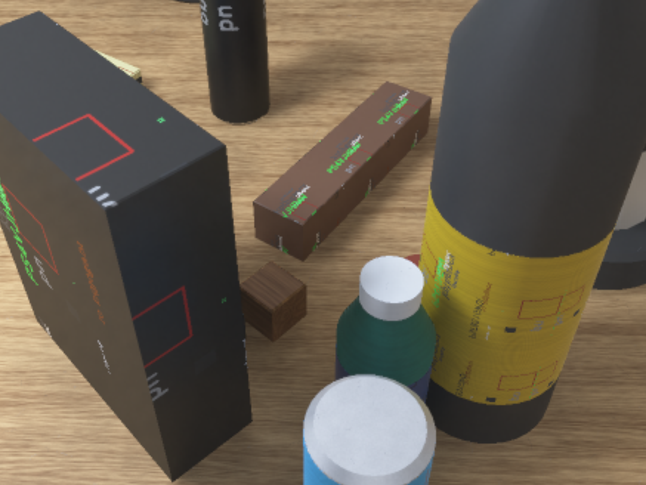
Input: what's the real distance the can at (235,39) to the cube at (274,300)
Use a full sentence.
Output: The actual distance between the can at (235,39) and the cube at (274,300) is close to 23.6 cm.
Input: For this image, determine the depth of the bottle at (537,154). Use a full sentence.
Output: The bottle at (537,154) lies at roughly 31.1 cm from the camera.
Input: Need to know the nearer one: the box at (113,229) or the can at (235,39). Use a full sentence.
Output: Looking at the box at (113,229) and the can at (235,39), what sits nearer the lens is the box.
